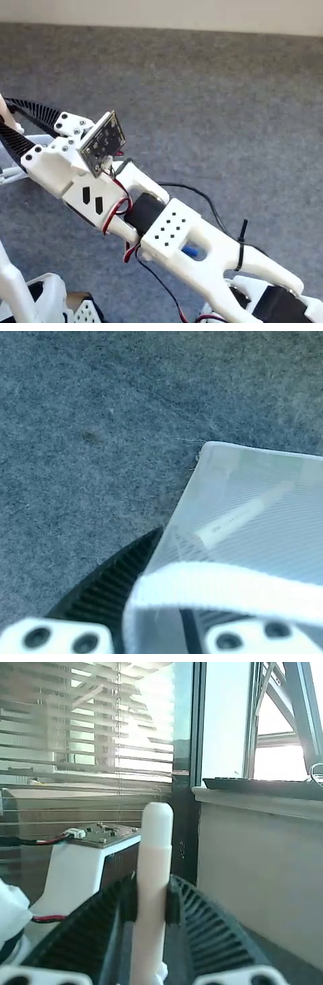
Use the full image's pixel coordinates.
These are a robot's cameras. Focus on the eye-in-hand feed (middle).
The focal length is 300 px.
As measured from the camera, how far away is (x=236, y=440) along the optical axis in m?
0.233

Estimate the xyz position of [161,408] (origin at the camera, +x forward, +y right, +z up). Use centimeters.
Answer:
(23.3, 0.0, 6.4)

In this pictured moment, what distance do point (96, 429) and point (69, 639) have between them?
7.45 inches

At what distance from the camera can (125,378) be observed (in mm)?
233

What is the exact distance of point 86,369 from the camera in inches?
9.22

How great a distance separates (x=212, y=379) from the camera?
230mm

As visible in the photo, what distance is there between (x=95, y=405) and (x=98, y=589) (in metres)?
0.178

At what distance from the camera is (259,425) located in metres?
0.230

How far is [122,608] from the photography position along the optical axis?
0.086m

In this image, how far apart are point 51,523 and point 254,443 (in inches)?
6.72

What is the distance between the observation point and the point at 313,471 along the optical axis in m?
0.239

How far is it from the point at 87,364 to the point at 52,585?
0.174 meters

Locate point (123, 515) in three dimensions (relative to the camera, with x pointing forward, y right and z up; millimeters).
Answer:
(239, -30, -18)

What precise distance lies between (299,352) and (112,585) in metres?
0.223

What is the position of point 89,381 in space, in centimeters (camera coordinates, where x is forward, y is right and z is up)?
(23.5, -5.5, 8.4)

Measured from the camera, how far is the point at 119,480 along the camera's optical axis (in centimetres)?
23.8

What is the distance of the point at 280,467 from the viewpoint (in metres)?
0.241
